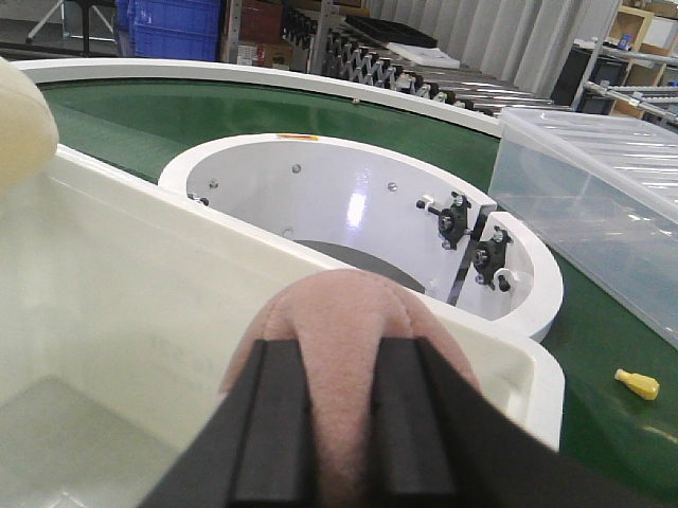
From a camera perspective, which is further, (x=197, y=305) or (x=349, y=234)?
(x=349, y=234)

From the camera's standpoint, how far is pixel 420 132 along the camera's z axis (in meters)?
1.412

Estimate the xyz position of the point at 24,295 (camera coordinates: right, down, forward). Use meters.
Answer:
(-0.246, 0.048, 0.424)

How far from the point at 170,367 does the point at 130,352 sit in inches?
1.54

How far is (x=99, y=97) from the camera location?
1.189 meters

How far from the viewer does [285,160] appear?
1.058 m

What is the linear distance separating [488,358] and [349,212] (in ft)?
2.822

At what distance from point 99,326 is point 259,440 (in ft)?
1.264

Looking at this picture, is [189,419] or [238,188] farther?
[238,188]

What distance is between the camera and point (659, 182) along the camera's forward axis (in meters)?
0.792

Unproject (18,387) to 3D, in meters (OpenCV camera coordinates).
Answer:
(-0.265, 0.129, 0.447)

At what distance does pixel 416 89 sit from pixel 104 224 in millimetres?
2064

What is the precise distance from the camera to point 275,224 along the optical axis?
3.693 ft

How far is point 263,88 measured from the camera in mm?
1523

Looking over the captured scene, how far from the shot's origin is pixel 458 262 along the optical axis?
0.995 metres

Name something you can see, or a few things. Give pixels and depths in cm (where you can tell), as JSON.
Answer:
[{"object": "white ring", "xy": [349, 180]}, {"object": "bun", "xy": [340, 307], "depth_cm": 11.7}]

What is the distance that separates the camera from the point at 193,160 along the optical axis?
2.871 feet

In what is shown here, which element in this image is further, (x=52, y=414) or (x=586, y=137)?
(x=586, y=137)
